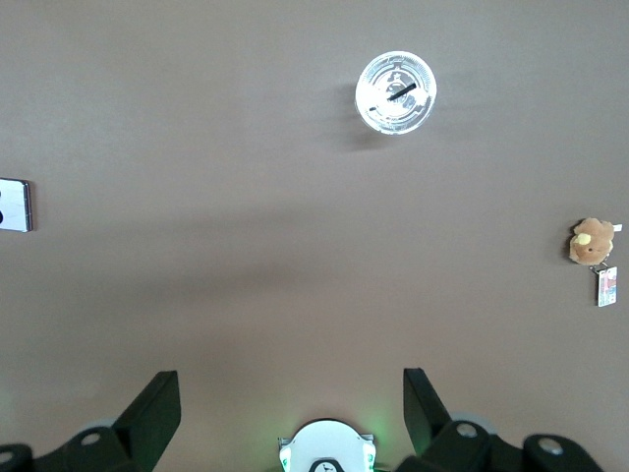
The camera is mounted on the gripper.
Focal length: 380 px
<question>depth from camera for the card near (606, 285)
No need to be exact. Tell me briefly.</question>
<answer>Around 66 cm.</answer>
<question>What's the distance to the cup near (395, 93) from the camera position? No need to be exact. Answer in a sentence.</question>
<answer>The depth is 46 cm.</answer>
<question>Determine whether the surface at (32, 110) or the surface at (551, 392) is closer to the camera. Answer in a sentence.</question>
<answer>The nearer one is the surface at (32, 110).</answer>
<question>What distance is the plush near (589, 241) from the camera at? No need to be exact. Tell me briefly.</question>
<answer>Roughly 61 cm from the viewpoint.</answer>
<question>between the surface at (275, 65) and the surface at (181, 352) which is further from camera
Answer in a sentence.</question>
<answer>I'd go with the surface at (181, 352).</answer>
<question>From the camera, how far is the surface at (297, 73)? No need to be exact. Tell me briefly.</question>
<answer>Roughly 59 cm from the viewpoint.</answer>
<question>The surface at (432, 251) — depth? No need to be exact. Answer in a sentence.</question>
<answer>It's roughly 65 cm from the lens.</answer>
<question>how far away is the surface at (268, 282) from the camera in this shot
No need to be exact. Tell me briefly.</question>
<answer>Depth: 67 cm.</answer>
